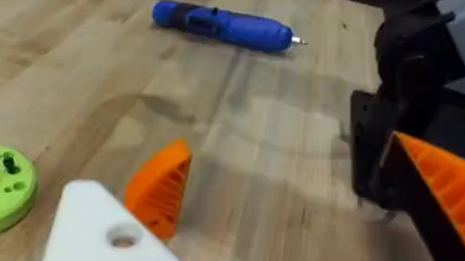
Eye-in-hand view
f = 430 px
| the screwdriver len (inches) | 9.7 |
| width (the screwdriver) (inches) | 1.7 |
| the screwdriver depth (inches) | 24.1 |
